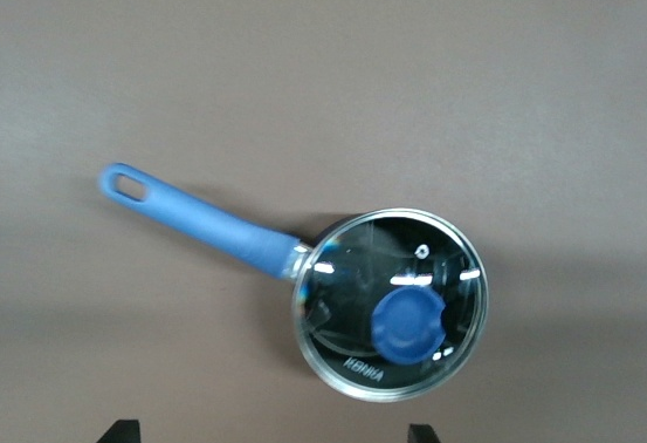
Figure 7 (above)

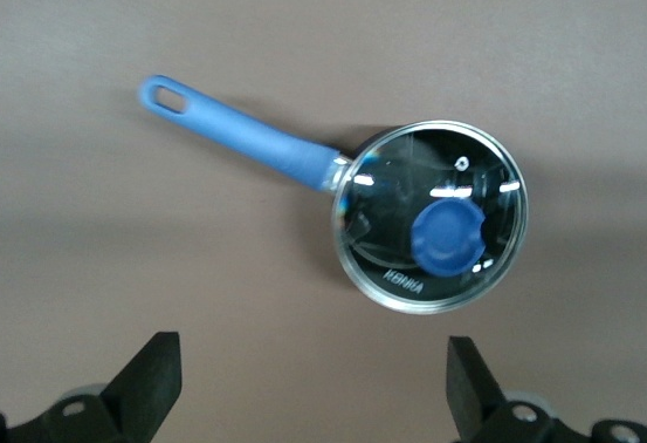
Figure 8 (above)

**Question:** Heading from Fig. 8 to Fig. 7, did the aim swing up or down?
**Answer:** Up

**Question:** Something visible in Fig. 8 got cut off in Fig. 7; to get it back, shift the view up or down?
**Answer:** Down

